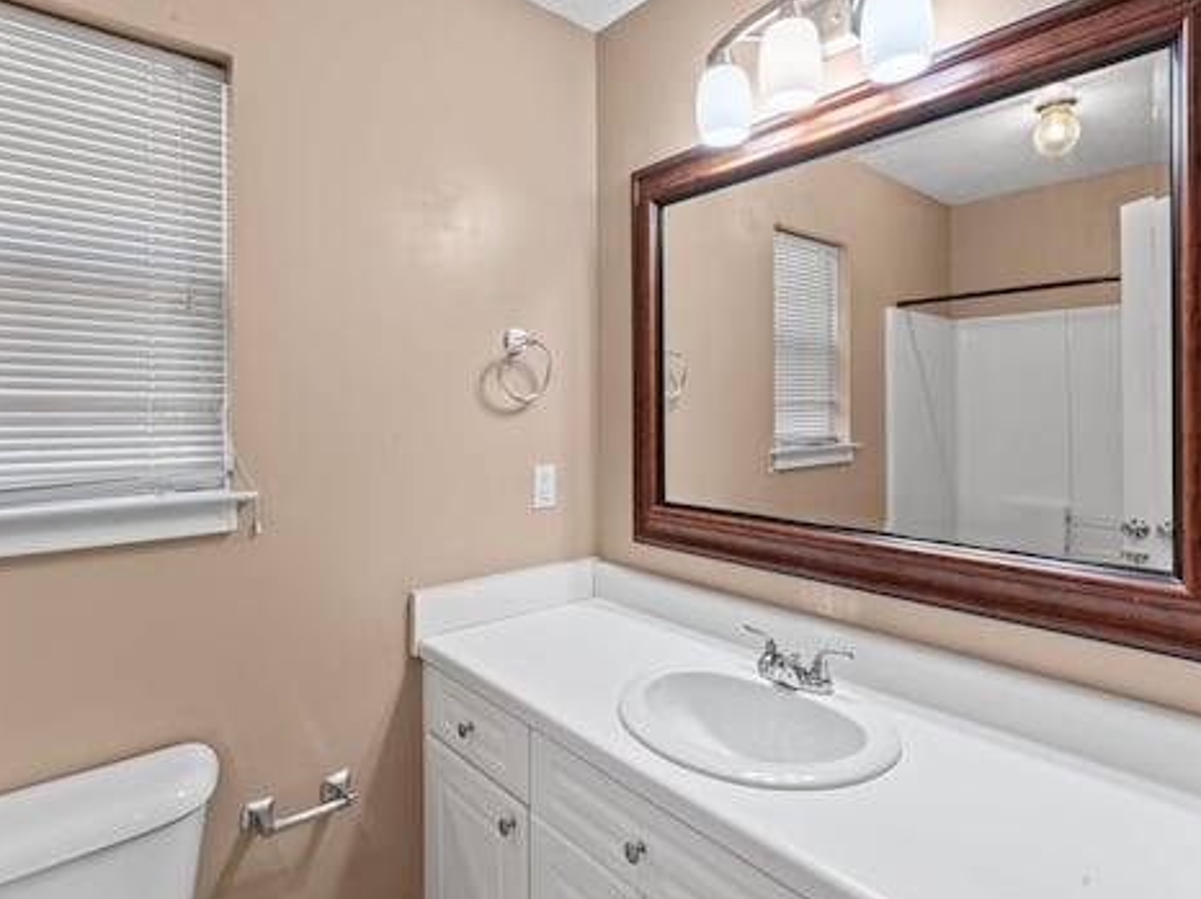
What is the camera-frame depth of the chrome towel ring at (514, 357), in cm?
186.4
